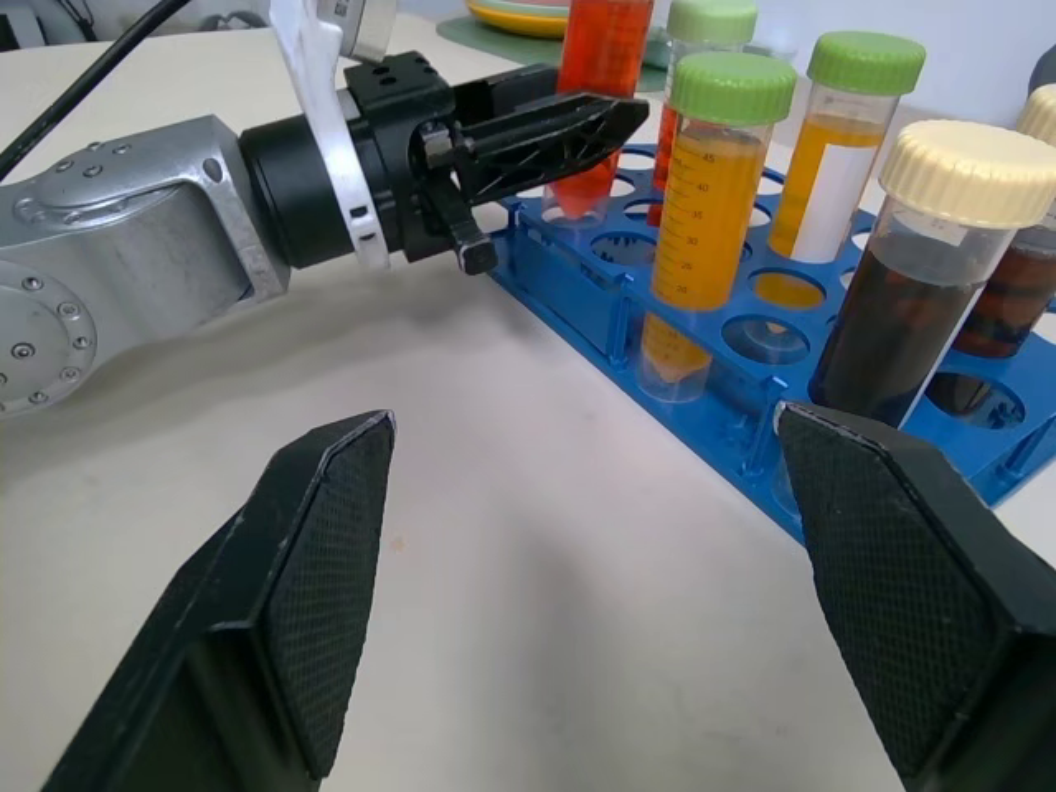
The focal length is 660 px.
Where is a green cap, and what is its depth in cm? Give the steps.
Location: (855, 61)
Opposite edges: (813, 55), (919, 70)
Size in pixels = √((919 - 813)² + (70 - 55)²) = 107 px
Real size ≈ 3.6 cm
Distance = focal length × real size / size in pixels = 660 × 3.6 / 107 = 22.2 cm
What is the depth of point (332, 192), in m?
0.21
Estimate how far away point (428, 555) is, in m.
0.19
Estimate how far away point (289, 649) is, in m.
0.06
